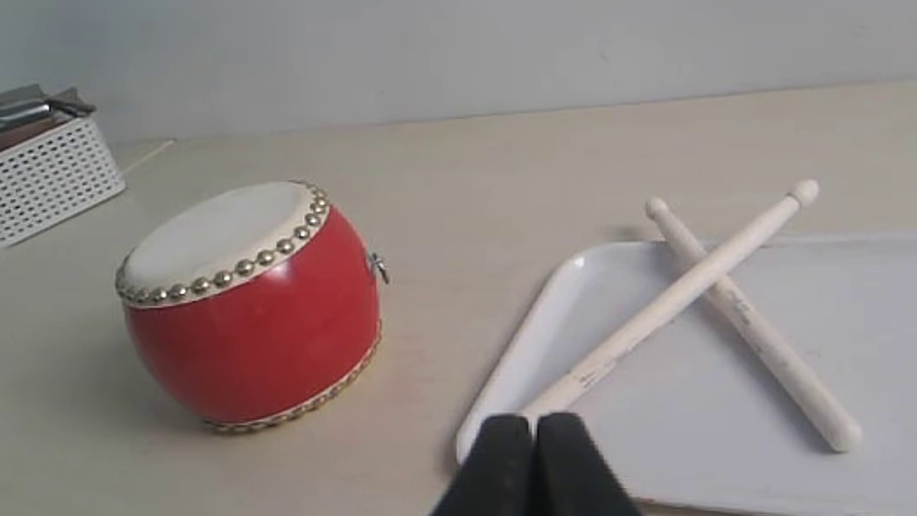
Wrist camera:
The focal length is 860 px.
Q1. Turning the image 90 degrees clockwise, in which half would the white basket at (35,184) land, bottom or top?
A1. top

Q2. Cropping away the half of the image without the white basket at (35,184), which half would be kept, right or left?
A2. left

